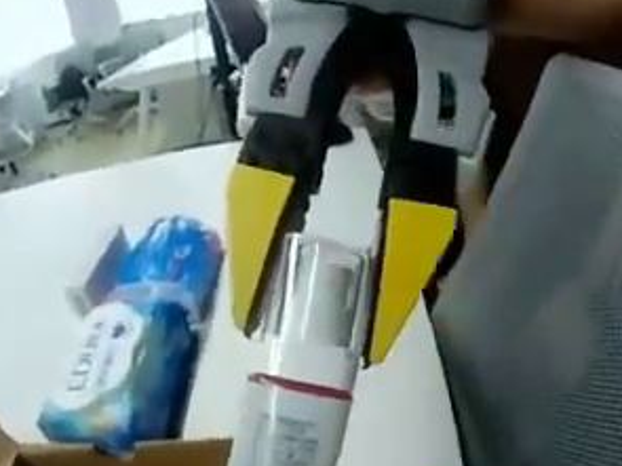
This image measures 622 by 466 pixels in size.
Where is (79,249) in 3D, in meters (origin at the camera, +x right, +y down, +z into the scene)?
(-0.337, 0.015, 0.593)

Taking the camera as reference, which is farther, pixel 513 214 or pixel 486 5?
pixel 513 214

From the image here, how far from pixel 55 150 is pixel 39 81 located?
1.130m

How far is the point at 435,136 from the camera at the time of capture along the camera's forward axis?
0.138m

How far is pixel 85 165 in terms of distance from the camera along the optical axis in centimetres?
316.8

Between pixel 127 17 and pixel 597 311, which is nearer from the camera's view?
pixel 597 311

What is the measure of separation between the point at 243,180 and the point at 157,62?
2487 millimetres

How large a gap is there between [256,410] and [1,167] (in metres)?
3.588

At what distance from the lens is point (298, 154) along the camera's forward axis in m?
0.136

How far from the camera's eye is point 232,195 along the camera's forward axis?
0.432 feet

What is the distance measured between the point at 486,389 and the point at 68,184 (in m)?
0.859

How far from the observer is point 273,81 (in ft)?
0.483

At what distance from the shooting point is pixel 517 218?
310 mm

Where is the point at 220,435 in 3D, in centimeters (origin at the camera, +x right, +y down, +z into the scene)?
(-7.0, 15.7, 31.8)

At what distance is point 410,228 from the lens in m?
0.125

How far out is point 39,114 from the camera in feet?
12.631

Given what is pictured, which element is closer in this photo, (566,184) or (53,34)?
(566,184)

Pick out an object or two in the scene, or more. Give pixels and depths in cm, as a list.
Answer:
- foam pump bottle (283, 450): 9.7 cm
